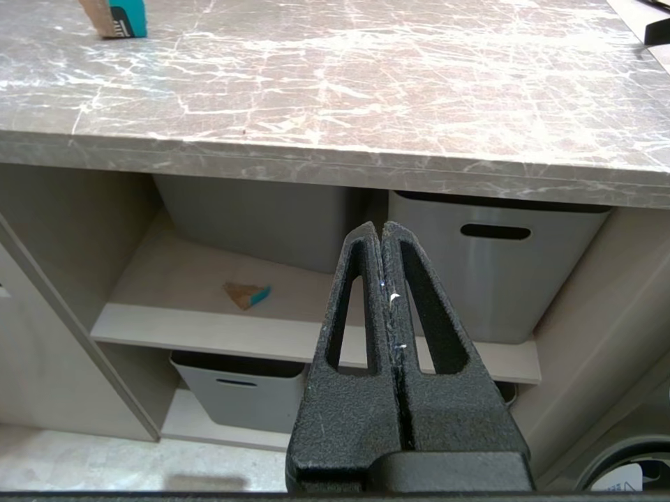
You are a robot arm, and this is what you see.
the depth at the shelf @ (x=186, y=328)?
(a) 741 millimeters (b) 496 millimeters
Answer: a
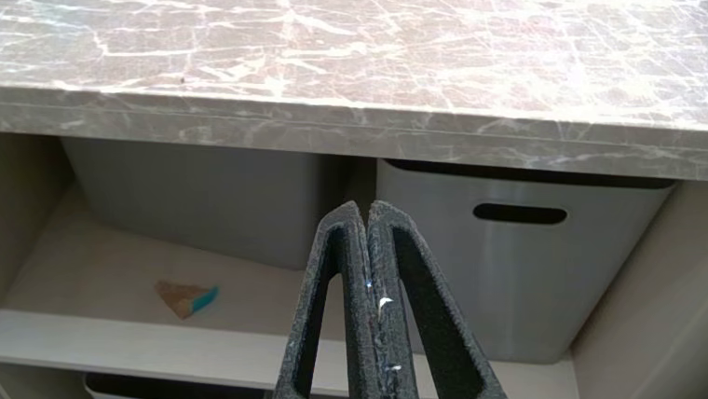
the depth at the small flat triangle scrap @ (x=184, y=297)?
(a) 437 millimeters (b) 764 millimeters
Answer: b
